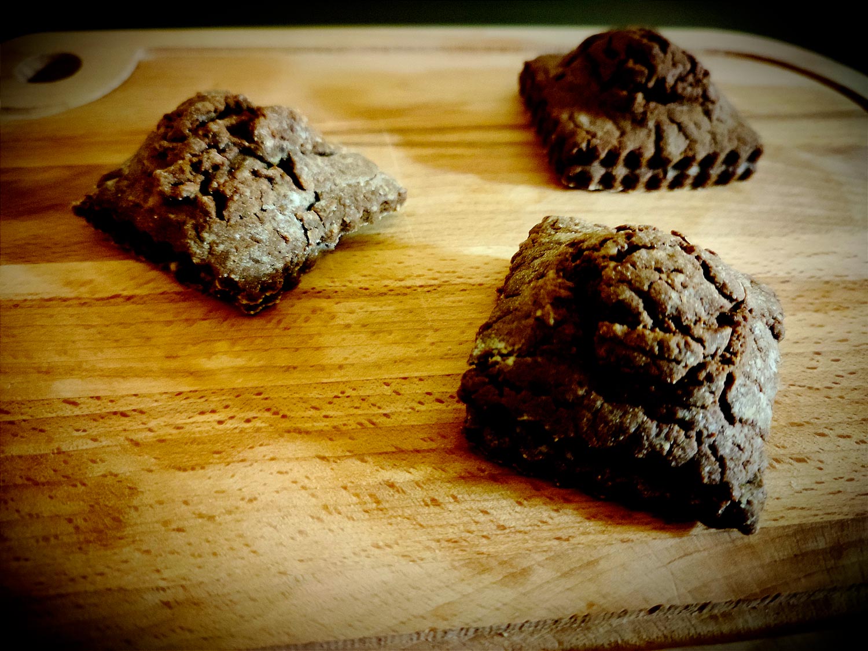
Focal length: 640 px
what depth is the crumbly pastry corner at <630, 372> at
A rough figure will do. Spell it out.
eleven centimetres
Quick one: depth of the chocolate scone at <238, 198>? A rough figure will do. Spell it out.
thirteen centimetres
Which sits further from the lens, the chocolate pastry with fork-pressed edge at <635, 116> or pixel <65, 65>?
pixel <65, 65>
